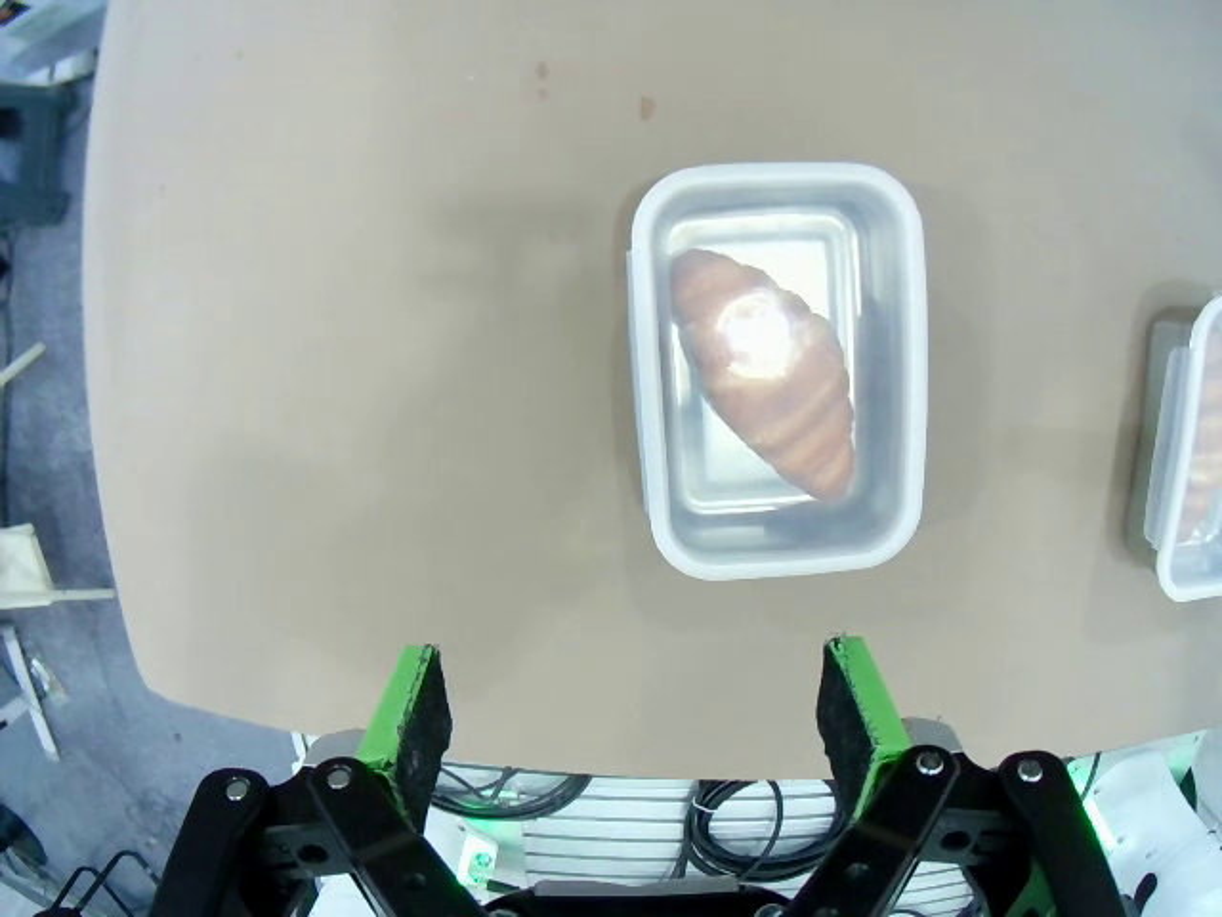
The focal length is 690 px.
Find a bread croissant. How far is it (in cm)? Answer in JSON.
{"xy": [766, 358], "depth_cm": 31.0}
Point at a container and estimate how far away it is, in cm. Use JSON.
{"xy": [829, 230], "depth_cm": 33.5}
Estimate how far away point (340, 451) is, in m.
0.383
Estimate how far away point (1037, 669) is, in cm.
40.3
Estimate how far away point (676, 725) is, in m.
0.422
